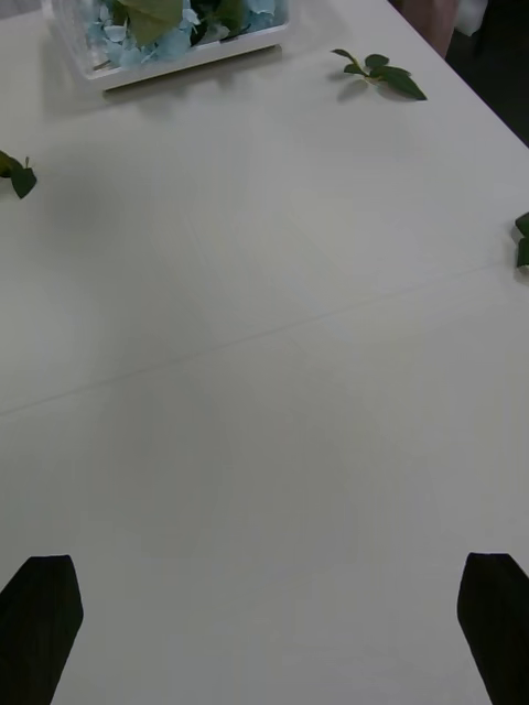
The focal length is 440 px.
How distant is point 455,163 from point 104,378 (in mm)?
495

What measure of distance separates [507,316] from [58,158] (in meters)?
0.631

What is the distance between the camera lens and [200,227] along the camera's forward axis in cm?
53.4

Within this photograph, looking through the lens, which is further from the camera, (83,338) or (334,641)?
(83,338)

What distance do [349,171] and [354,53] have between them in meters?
0.275

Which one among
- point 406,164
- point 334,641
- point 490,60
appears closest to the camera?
point 334,641

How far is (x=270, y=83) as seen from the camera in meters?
0.664

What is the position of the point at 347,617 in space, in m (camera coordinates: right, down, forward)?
(0.067, 0.200, 0.326)

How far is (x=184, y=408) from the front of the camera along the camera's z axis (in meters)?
0.421

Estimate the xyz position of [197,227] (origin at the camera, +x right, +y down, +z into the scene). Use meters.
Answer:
(-0.075, -0.156, 0.534)

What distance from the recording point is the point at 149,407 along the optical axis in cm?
42.6

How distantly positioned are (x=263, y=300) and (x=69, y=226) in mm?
287

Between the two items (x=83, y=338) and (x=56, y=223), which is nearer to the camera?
(x=83, y=338)

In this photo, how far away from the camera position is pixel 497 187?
0.514 metres

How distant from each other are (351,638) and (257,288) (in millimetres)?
335

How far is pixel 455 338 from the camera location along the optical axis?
42.6cm

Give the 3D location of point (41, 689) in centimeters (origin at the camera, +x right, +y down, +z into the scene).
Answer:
(-4.0, 6.1, 7.8)

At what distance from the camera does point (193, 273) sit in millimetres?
500

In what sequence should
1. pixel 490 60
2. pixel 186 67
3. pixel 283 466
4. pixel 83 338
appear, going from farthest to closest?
pixel 490 60 → pixel 186 67 → pixel 83 338 → pixel 283 466

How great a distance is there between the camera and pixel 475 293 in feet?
1.467

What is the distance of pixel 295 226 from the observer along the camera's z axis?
0.518 meters

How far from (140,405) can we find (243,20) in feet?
2.029

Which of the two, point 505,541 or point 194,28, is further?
point 194,28
